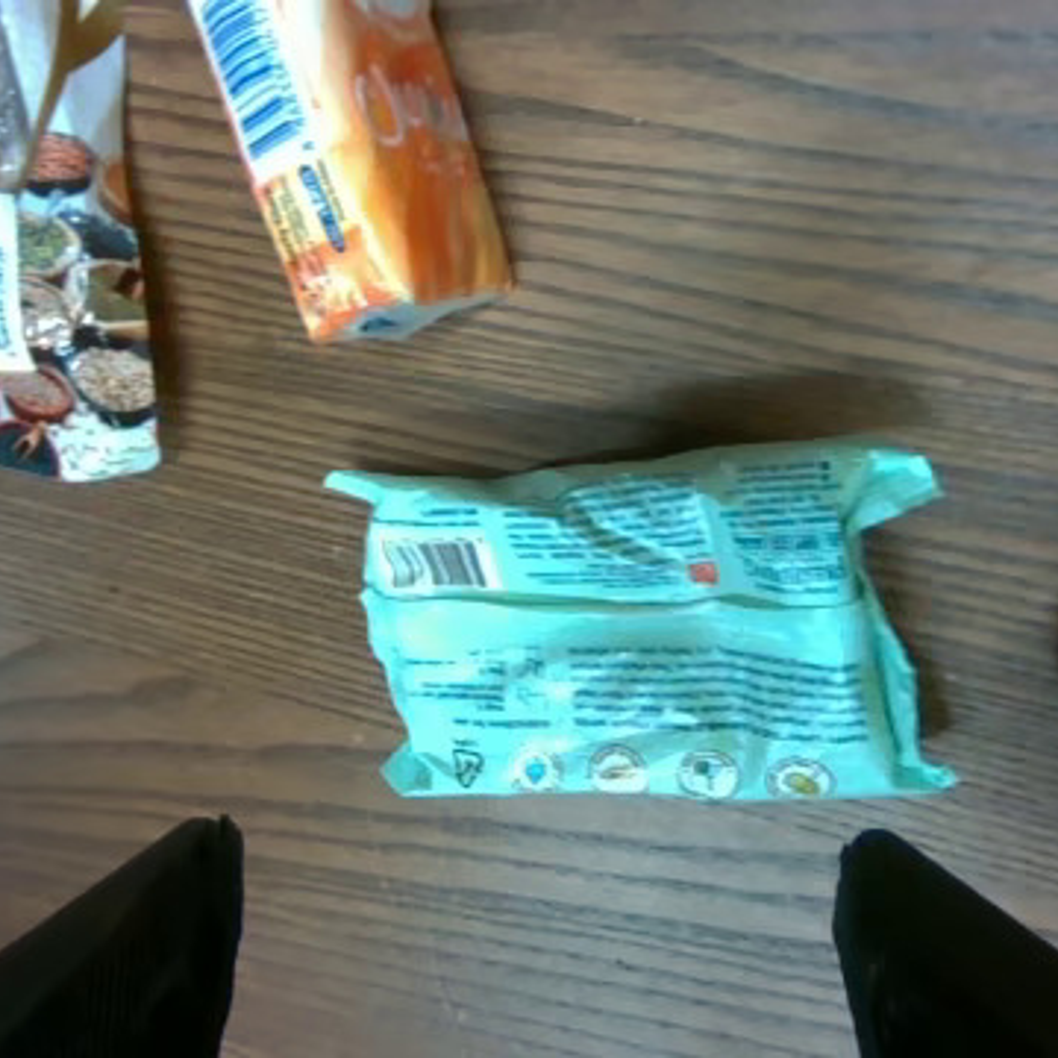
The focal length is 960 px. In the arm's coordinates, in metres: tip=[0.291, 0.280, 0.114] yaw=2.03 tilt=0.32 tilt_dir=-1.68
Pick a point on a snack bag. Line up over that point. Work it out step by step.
Snack bag: pixel (636, 645)
Going straight down, the gripper lands at: (682, 580)
Error right in the picture ≈ -0.009 m
Error up in the picture ≈ -0.016 m
Picture right, in the arm's axes = (cos(yaw), sin(yaw)) = (cos(2.03), sin(2.03)) = (-0.443, 0.896)
Picture up, in the arm's axes = (-sin(yaw), cos(yaw)) = (-0.896, -0.443)
Move = error right × picture right + error up × picture up = -0.009 × (-0.443, 0.896) + (-0.016) × (-0.896, -0.443) = (0.018, -0.001) m
Target = tip + move = (0.291, 0.280) + (0.018, -0.001) = (0.309, 0.279) m
Length of the move = √(0.018² + (-0.001)²) = 0.018 m
Lined up before the move (within 0.02 m)? 0.018 < 0.02, so yes
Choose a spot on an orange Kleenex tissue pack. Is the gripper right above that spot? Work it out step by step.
Orange Kleenex tissue pack: pixel (330, 63)
Going straight down, the gripper lands at: (682, 580)
Error right in the picture ≈ -0.057 m
Error up in the picture ≈ 0.091 m
Picture right, in the arm's axes = (cos(yaw), sin(yaw)) = (cos(2.03), sin(2.03)) = (-0.443, 0.896)
Picture up, in the arm's axes = (-sin(yaw), cos(yaw)) = (-0.896, -0.443)
Move = error right × picture right + error up × picture up = -0.057 × (-0.443, 0.896) + 0.091 × (-0.896, -0.443) = (-0.056, -0.091) m
Target = tip + move = (0.291, 0.280) + (-0.056, -0.091) = (0.235, 0.189) m
Length of the move = √((-0.056)² + (-0.091)²) = 0.107 m
Lined up (within 0.02 m)? 0.107 ≥ 0.02, so no
